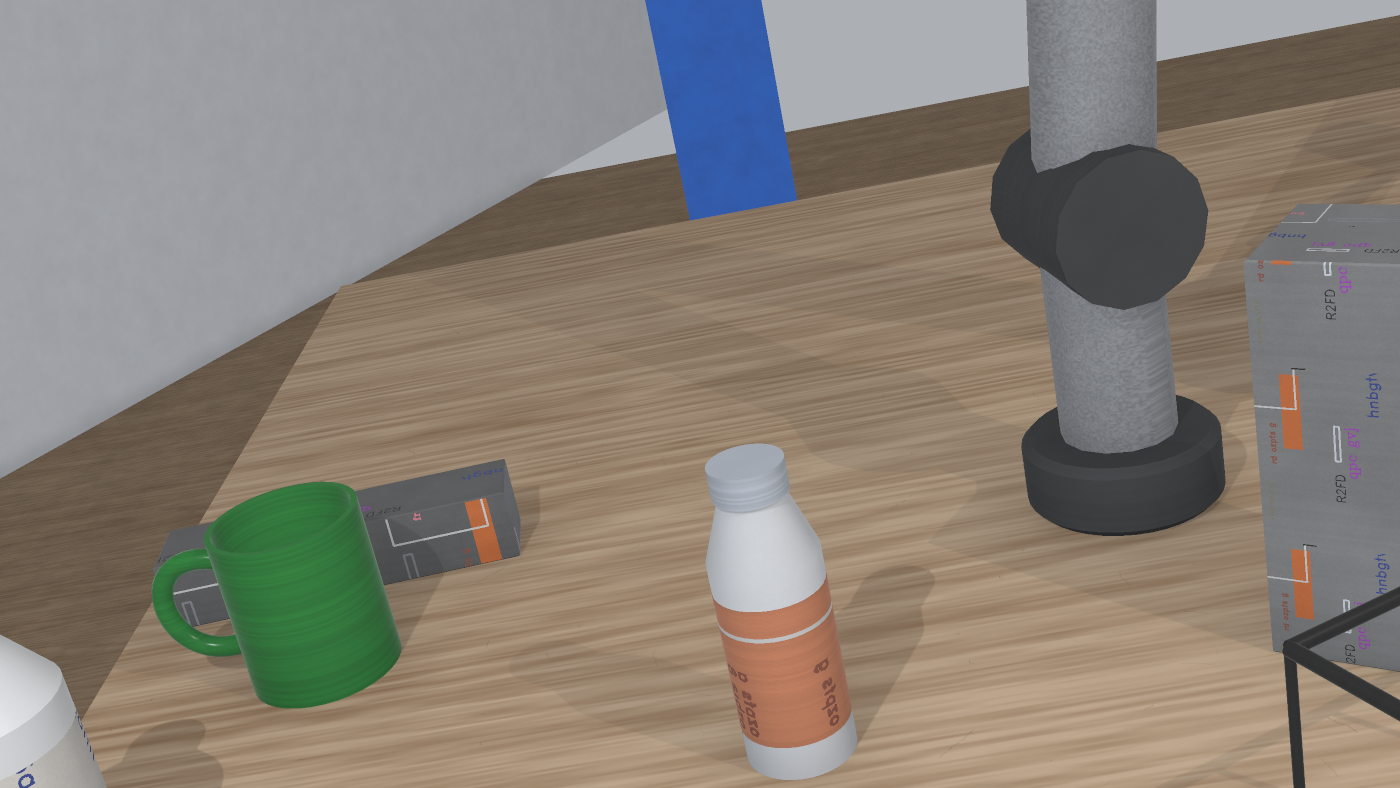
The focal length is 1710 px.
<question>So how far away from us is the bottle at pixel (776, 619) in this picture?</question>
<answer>approximately 634 millimetres</answer>
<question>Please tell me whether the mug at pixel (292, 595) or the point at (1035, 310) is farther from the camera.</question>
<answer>the point at (1035, 310)</answer>
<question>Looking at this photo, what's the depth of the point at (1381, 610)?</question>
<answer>approximately 465 millimetres</answer>
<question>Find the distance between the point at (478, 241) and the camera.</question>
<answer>approximately 4627 millimetres</answer>
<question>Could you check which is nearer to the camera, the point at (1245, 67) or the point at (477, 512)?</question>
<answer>the point at (477, 512)</answer>
